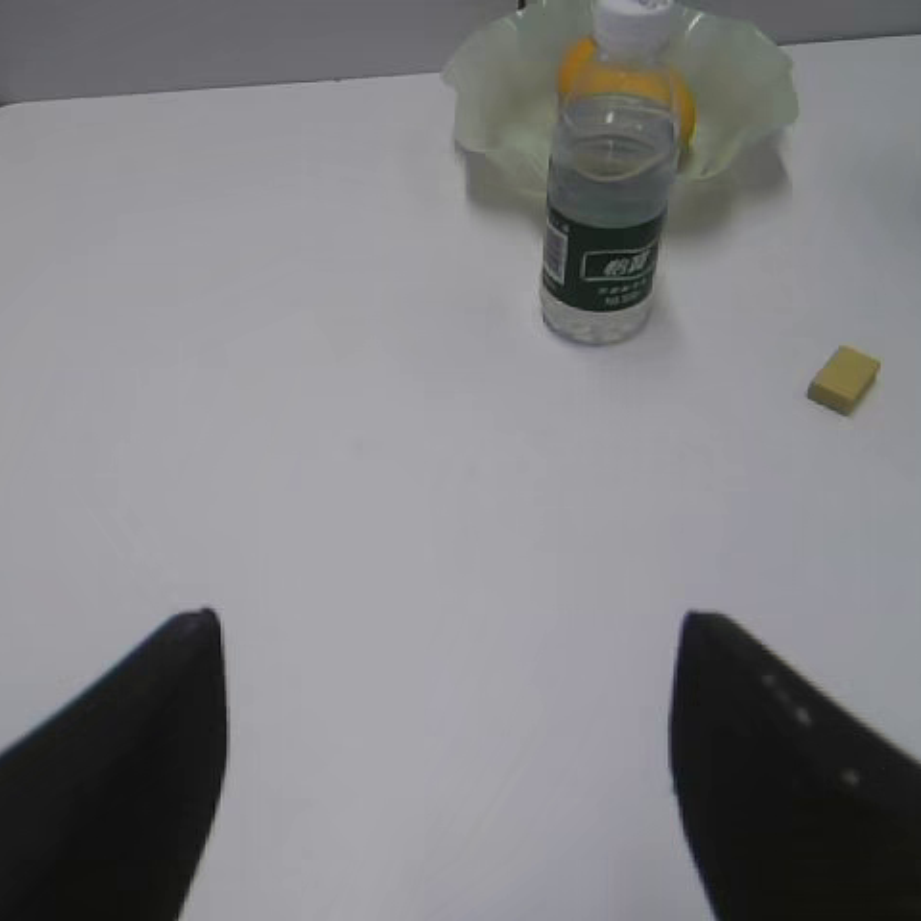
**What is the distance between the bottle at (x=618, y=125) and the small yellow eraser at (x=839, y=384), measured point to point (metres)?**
Around 0.164 meters

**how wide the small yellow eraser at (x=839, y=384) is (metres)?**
Around 0.022 meters

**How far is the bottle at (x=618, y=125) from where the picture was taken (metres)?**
Around 0.414 meters

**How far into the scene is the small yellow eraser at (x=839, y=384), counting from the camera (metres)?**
Around 0.453 meters

